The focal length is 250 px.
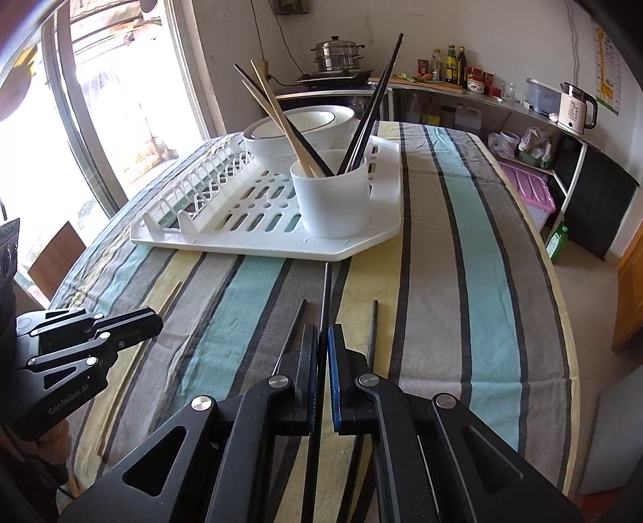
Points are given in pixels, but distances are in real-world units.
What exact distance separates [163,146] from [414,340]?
388.3cm

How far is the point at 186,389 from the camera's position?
0.501ft

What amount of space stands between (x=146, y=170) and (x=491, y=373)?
412.0cm

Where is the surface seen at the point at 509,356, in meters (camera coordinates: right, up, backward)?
(0.139, -0.063, -0.134)

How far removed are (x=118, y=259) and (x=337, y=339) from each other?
1.188 ft

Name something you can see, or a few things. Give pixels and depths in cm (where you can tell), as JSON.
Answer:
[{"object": "black chopstick", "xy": [326, 290]}, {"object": "kitchen counter", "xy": [462, 93], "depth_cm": 73.3}]

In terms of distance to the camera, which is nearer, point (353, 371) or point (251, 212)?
point (353, 371)

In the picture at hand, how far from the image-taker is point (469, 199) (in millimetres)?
254

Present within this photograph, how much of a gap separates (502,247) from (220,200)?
33.7 centimetres

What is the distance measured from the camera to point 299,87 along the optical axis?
1110 mm

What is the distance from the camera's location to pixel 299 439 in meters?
0.126

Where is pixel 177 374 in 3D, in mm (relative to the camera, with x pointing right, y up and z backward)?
(-114, -84, -161)

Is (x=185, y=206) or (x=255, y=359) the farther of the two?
(x=185, y=206)

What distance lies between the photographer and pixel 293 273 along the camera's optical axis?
0.214 meters

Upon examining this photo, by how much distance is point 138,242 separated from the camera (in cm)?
27.3

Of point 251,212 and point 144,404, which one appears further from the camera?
point 251,212

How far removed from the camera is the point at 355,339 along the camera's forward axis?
168 millimetres

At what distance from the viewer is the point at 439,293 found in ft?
0.594
